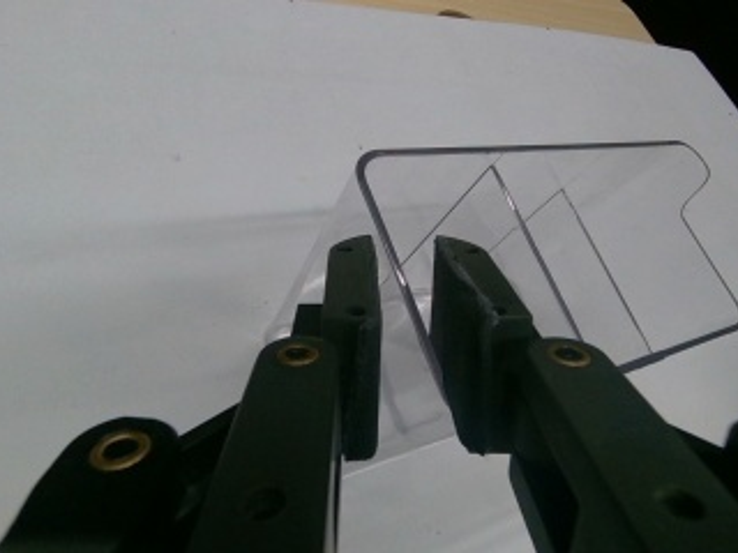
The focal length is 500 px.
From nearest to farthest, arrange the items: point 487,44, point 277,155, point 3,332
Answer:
1. point 3,332
2. point 277,155
3. point 487,44

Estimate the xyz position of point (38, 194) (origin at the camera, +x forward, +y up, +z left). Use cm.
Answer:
(18.4, 3.0, 12.2)

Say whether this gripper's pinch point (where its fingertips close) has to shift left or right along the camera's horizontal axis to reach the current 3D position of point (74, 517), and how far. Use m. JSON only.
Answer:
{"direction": "left", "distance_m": 0.040}

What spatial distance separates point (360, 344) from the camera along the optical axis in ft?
0.265

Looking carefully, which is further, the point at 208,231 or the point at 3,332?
the point at 208,231

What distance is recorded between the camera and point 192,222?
20.1cm

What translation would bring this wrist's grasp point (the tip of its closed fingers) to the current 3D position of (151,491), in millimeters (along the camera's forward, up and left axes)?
(-60, -16, 33)

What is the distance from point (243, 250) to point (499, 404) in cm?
14.5

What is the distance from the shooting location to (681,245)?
0.173 meters

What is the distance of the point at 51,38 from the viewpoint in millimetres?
217

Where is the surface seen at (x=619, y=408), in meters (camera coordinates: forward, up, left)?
(0.063, -0.017, -0.032)

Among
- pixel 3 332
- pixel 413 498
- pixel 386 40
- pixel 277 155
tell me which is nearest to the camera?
pixel 3 332

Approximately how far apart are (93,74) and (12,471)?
0.531ft

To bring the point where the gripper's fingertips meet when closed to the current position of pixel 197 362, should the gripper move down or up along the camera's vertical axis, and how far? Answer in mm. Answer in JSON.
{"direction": "down", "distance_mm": 23}

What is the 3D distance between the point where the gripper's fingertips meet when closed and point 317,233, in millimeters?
114

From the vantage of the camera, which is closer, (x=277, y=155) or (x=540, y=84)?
(x=277, y=155)

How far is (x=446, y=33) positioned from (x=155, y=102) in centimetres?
19.4

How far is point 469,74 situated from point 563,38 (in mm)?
120

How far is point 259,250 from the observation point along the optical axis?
20.6 cm

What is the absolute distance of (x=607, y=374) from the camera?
0.071 metres

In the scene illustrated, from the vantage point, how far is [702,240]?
12.88 inches

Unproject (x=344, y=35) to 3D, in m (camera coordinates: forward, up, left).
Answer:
(0.285, 0.138, 0.014)

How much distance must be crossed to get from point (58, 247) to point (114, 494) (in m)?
0.153

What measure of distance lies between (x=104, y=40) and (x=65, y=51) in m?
0.018

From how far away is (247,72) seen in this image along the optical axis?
0.248 metres

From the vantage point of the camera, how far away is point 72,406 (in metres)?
0.157

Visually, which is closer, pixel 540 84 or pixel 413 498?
pixel 413 498
